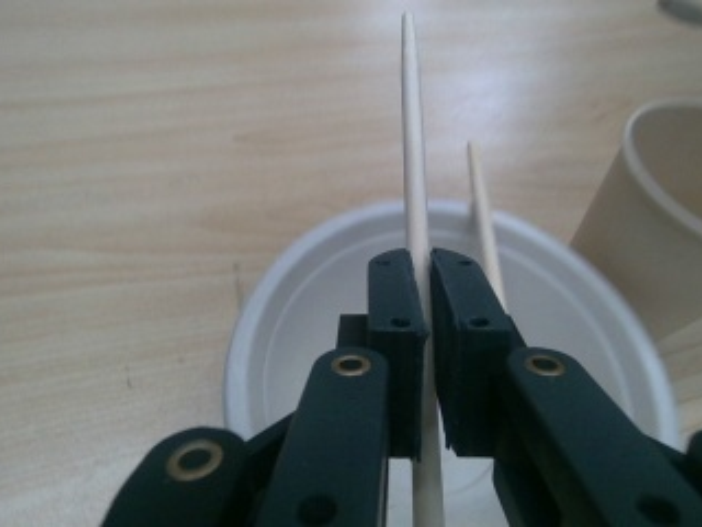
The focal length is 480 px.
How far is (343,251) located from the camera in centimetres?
17.3

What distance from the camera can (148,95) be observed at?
27.4cm

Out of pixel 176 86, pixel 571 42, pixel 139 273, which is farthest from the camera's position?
pixel 571 42

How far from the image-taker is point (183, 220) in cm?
22.5

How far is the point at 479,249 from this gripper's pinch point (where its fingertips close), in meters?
0.072

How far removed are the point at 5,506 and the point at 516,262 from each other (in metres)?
0.191

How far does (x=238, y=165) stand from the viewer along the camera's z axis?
24.8cm

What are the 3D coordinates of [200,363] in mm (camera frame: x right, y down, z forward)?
(-58, 39, 187)

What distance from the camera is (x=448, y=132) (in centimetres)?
27.9

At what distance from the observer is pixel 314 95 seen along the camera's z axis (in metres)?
0.287

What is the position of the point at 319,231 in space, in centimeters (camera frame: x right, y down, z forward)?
(-1.1, -1.1, 16.9)

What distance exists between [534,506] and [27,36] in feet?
1.193

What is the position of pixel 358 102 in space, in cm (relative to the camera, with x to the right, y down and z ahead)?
(0.5, -9.7, 28.7)

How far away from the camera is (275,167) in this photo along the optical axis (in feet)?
0.820

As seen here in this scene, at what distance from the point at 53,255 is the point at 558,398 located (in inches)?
8.46

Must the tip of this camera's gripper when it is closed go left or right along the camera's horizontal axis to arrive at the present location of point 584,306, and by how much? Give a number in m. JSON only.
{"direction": "right", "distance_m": 0.068}

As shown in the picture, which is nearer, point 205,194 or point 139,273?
point 139,273

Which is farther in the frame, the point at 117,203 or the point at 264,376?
the point at 117,203

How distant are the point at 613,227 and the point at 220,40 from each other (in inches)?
10.47

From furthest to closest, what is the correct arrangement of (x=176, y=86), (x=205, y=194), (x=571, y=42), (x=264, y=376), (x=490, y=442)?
1. (x=571, y=42)
2. (x=176, y=86)
3. (x=205, y=194)
4. (x=264, y=376)
5. (x=490, y=442)

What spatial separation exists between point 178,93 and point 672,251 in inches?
10.15

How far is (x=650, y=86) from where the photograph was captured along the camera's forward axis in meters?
0.329

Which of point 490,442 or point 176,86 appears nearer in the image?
point 490,442

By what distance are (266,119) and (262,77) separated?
0.039 metres

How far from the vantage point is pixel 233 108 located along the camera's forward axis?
0.274 meters

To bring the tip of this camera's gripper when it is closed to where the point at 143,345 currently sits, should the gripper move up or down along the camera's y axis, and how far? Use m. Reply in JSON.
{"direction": "down", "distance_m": 0.025}

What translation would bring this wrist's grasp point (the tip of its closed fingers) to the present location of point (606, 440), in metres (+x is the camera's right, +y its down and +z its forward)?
(0.015, 0.013, -0.059)
